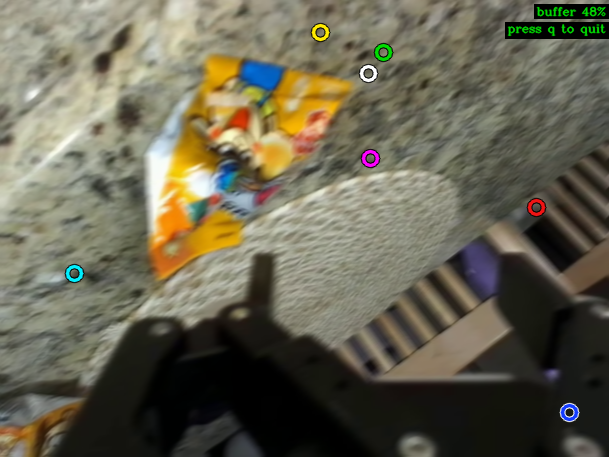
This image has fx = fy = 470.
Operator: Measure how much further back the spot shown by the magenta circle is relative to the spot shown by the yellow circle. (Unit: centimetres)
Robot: Approximately 10.2 centimetres
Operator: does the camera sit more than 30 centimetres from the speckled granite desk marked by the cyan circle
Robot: No
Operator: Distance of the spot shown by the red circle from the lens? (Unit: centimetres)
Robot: Approximately 117.5 centimetres
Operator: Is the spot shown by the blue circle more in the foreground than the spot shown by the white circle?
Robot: Yes
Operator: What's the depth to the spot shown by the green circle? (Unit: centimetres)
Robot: Approximately 23.1 centimetres
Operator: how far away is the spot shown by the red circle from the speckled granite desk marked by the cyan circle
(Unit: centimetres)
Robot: Approximately 117.6 centimetres
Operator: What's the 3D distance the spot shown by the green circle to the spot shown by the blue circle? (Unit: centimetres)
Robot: Approximately 19.4 centimetres
